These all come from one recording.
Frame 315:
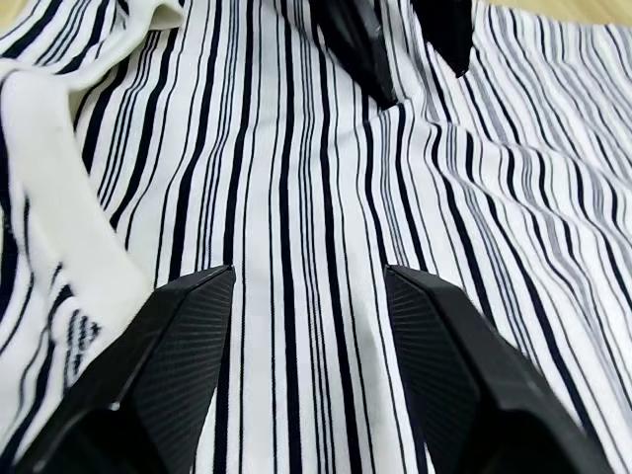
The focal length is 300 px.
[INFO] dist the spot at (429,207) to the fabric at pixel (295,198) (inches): 3
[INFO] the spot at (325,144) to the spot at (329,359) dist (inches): 4
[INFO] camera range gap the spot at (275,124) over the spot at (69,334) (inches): 3
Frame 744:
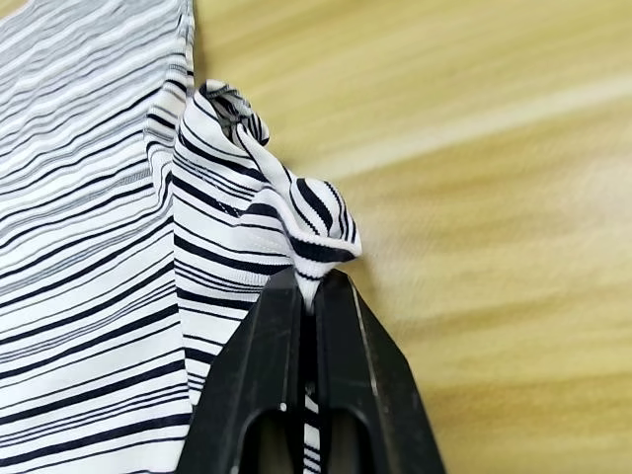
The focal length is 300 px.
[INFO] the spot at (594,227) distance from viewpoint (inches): 4
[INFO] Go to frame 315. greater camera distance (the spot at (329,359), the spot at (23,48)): spot at (23,48)
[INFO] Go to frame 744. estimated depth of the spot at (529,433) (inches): 3
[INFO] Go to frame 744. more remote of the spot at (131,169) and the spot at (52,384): spot at (131,169)
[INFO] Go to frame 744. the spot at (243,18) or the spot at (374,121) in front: spot at (374,121)
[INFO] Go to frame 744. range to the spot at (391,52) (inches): 5
